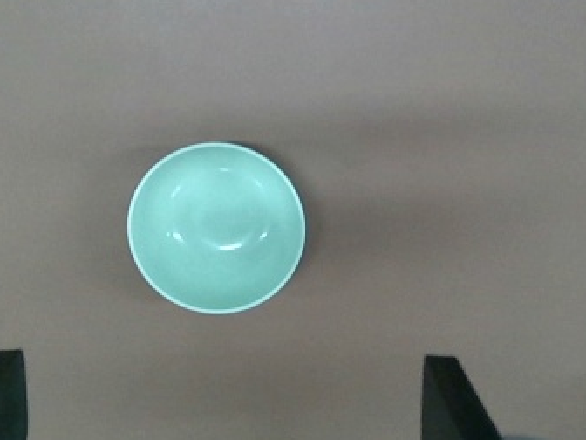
(1) I'm aiming for the green bowl at (x=213, y=217): left or right from here?
Solution: To reach the green bowl at (x=213, y=217), the hand has to go left.
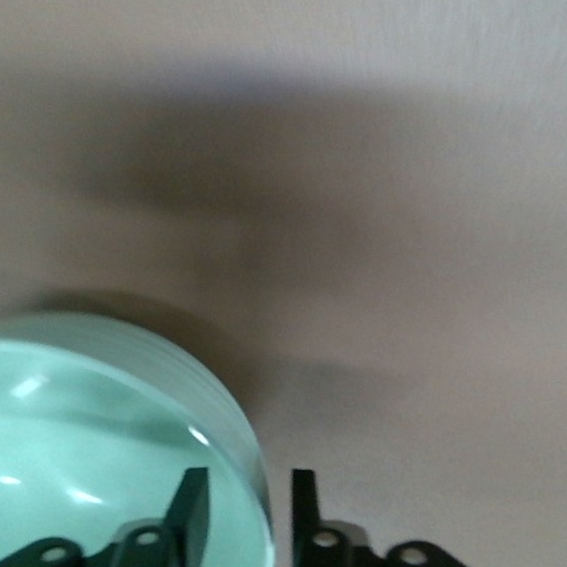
(2) I'm aiming for the green bowl at (x=21, y=430): left or right from here?
Solution: To reach the green bowl at (x=21, y=430), the hand has to go left.
